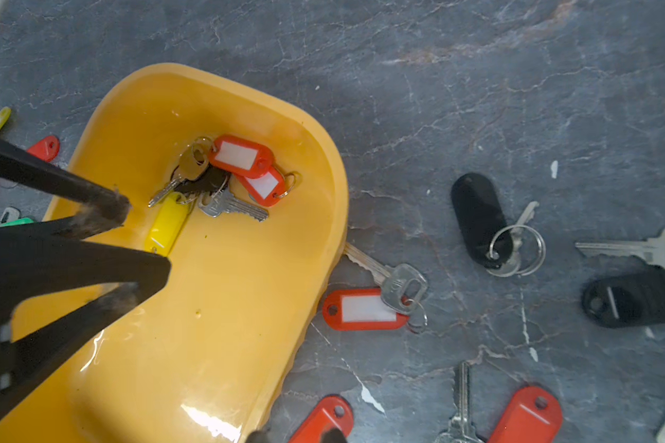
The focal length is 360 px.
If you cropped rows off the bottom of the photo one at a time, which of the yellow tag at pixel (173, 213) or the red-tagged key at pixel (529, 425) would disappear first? the red-tagged key
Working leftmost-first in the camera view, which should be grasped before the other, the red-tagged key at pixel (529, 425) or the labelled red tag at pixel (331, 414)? the labelled red tag
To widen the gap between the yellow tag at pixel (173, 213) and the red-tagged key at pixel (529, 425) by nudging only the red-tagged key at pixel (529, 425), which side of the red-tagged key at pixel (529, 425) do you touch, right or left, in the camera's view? left
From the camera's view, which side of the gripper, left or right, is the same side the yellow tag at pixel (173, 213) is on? left
